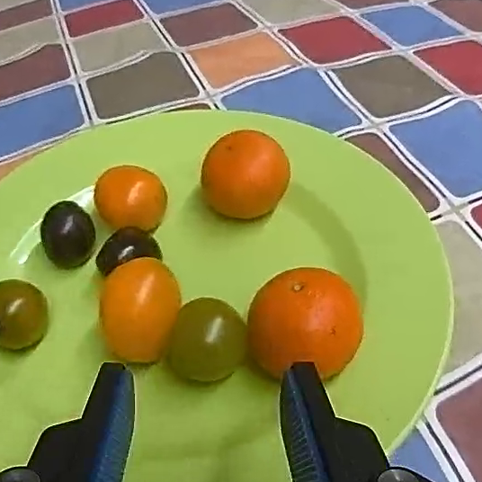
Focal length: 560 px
1.1 cm: is the green fruit at 206,341 wider than that? Yes or no?
Answer:
Yes
How far does the camera sit from the orange fruit at 306,313, in centimeters? Number only.
Answer:
17.5
